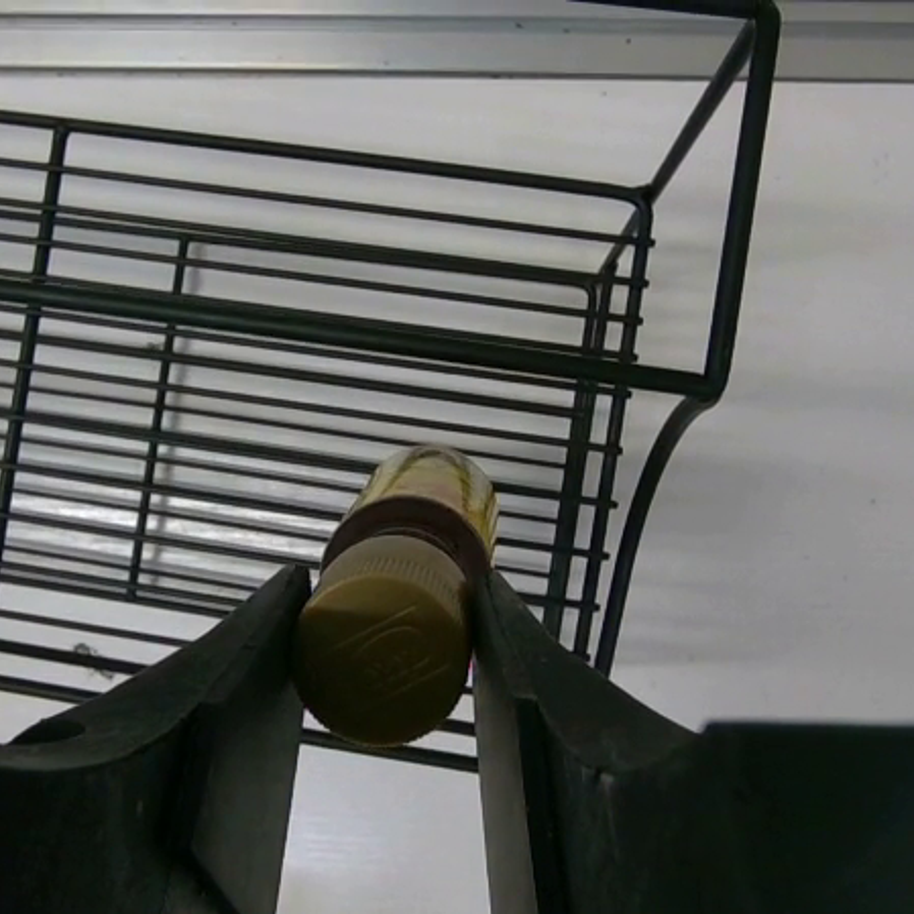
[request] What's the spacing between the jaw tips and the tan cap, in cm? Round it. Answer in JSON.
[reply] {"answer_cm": 3}
